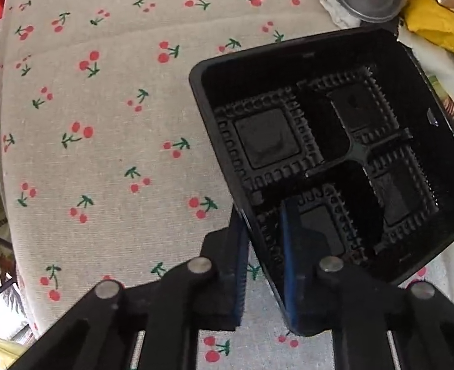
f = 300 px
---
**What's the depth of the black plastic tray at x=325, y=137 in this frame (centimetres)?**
13.3 cm

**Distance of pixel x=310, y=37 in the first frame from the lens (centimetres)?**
11.7 cm

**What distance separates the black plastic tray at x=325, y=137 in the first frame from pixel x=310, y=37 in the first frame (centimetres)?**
4.7 cm

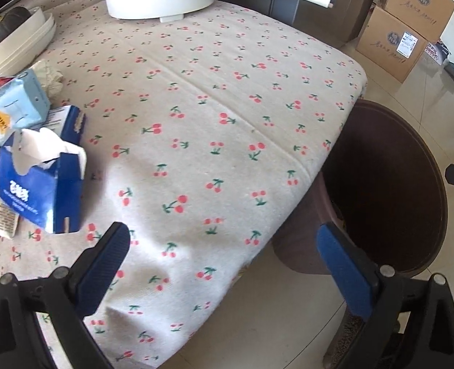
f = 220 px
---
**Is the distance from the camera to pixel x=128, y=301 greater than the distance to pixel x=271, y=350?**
no

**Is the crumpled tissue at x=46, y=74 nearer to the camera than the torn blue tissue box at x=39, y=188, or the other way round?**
the torn blue tissue box

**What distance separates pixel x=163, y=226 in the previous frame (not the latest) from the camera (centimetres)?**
13.4 cm

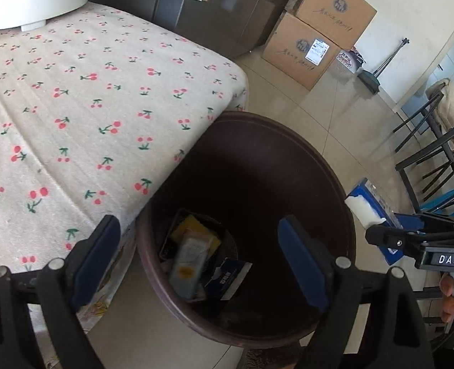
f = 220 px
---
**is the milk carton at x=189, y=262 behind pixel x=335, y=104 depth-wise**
no

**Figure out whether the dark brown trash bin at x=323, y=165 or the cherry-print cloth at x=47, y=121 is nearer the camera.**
the cherry-print cloth

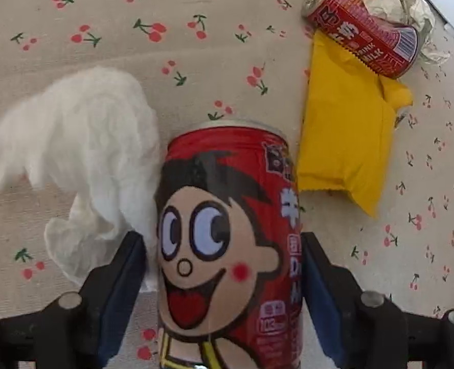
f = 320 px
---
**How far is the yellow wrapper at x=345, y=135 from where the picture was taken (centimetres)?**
16.8 cm

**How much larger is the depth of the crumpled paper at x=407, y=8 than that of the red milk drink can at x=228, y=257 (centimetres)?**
12.8 cm

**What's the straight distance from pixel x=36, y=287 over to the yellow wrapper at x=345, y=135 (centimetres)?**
17.1 cm

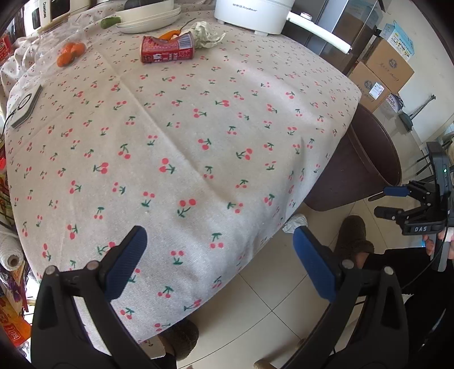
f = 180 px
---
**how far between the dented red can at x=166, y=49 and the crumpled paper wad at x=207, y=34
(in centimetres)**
8.0 cm

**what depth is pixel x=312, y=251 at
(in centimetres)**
8.0 cm

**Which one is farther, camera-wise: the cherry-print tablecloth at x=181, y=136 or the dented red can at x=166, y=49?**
the dented red can

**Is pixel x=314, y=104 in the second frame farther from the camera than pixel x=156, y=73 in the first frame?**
yes

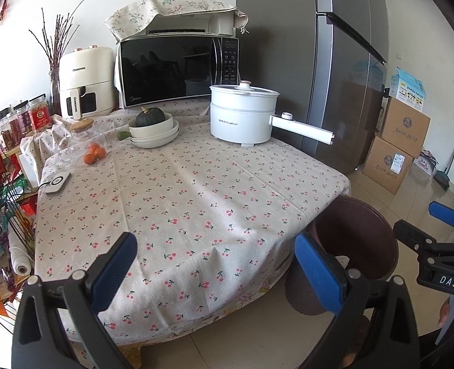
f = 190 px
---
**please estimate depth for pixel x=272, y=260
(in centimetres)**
32.2 cm

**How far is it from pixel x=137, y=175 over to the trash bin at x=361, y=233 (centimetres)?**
63.9 cm

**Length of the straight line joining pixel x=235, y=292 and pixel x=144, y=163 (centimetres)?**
40.1 cm

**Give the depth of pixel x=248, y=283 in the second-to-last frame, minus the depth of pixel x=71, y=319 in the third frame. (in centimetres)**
35.6 cm

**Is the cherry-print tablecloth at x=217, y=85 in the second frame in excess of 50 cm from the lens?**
no

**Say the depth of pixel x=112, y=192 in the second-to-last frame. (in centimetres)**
13.3 cm

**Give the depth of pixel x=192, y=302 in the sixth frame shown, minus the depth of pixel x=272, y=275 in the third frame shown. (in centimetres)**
-12.2 cm

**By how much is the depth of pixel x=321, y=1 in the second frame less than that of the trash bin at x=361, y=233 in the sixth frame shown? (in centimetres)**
19.8 cm

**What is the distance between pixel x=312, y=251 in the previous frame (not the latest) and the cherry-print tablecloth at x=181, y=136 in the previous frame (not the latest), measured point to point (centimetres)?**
14.9 cm

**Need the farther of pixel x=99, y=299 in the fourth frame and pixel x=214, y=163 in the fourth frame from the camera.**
pixel x=214, y=163 in the fourth frame

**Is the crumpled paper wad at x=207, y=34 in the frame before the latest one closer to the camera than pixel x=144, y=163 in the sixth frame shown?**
yes

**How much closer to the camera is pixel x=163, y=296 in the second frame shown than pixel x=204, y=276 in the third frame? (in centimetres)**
29.7 cm

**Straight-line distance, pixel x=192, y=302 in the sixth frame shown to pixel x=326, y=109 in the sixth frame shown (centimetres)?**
70.0 cm

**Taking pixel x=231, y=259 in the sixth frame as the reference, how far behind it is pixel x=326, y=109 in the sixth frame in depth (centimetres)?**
30.9 cm

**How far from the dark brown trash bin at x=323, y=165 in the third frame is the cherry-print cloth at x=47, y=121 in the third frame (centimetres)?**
31.7 cm

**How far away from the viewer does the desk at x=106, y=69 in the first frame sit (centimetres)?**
14.6 cm

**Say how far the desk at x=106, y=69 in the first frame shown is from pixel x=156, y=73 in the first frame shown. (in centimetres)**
3.0 cm

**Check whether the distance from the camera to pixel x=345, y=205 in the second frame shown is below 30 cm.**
no

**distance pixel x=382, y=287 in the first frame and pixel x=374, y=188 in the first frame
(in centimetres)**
6.9 cm

